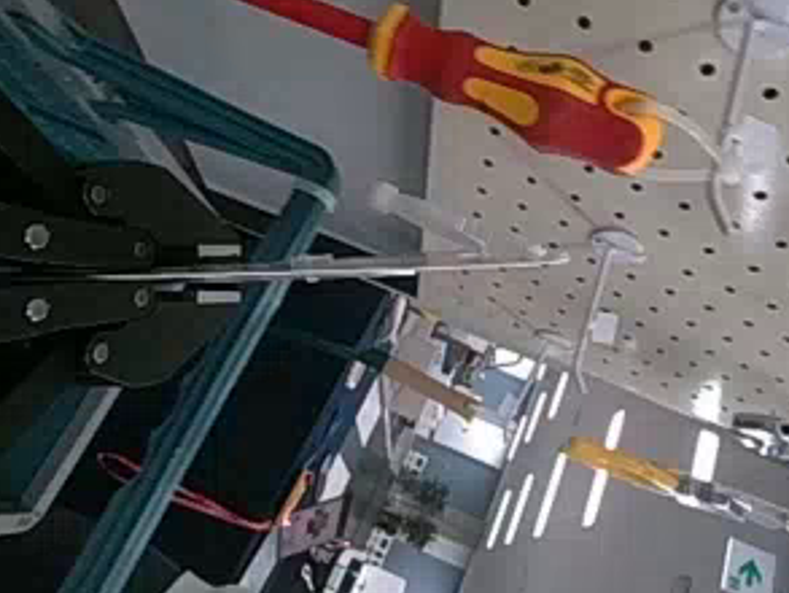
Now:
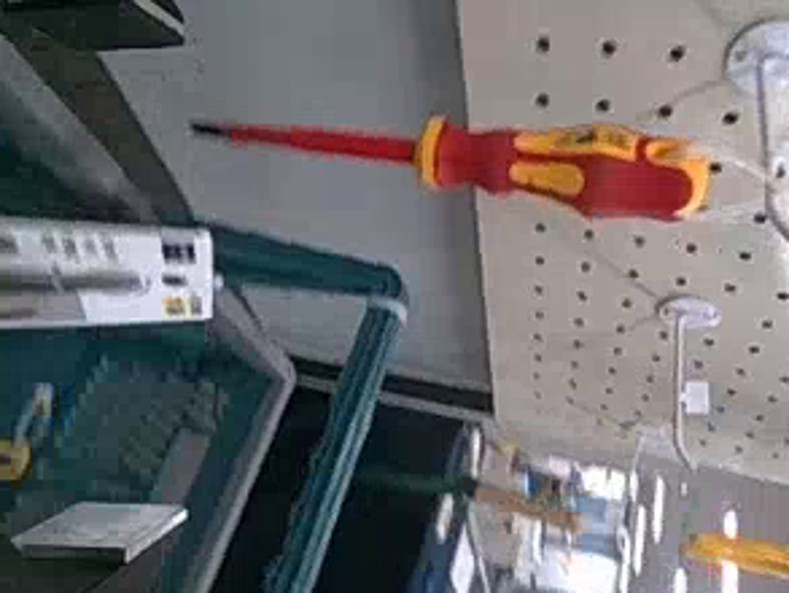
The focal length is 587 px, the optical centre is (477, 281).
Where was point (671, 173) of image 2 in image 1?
[626, 126]
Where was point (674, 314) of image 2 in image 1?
[605, 244]
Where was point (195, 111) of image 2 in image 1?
out of view
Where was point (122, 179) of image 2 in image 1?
out of view
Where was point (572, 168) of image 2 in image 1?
[528, 98]
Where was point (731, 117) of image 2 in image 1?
[708, 68]
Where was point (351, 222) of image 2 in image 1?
[302, 75]
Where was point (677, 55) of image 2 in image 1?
out of view
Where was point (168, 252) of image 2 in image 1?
moved
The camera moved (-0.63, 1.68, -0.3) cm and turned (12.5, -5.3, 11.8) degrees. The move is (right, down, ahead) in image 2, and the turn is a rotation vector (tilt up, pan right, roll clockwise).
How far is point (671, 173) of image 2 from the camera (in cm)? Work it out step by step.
Same point in image 1: (626, 126)
Lens distortion: small
Corrected for the turn = (626, 126) rotated by (-12.5, 5.3, -11.8) degrees = (656, 222)
Parallax in y = 222 - 173 = 49 px
Pixels from centre = 222 - 281 = -59 px
Depth = (focal length * move down - pixels from centre * move ahead) / parallax = (587 * 1.68 - (-59) * (-0.3)) / 49 = (986.16 - 17.7) / 49 = 968.46 / 49 = 19.8 cm
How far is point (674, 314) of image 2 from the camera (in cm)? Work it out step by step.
Same point in image 1: (605, 244)
Lens distortion: small
Corrected for the turn = (605, 244) rotated by (-12.5, 5.3, -11.8) degrees = (667, 341)
Parallax in y = 341 - 314 = 27 px
Pixels from centre = 341 - 281 = 60 px
Depth = (focal length * move down - pixels from centre * move ahead) / parallax = (587 * 1.68 - 60 * (-0.3)) / 27 = (986.16 - (-18)) / 27 = 1004.16 / 27 = 37.2 cm
